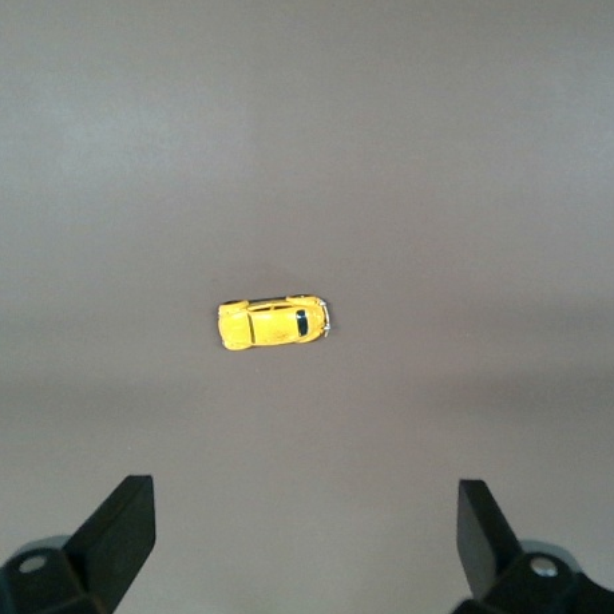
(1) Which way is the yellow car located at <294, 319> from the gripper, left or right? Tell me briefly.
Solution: Relative to the gripper, the yellow car located at <294, 319> is on the left.
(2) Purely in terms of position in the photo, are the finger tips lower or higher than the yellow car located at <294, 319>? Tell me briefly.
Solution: In the photo, the finger tips appear lower than the yellow car located at <294, 319>.
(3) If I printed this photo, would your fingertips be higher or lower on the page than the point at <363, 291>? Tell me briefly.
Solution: The fingertips are lower in the photo.
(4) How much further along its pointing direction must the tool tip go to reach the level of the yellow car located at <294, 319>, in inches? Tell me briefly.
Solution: The axial distance from the jaws to the yellow car located at <294, 319> is 13.2 inches.
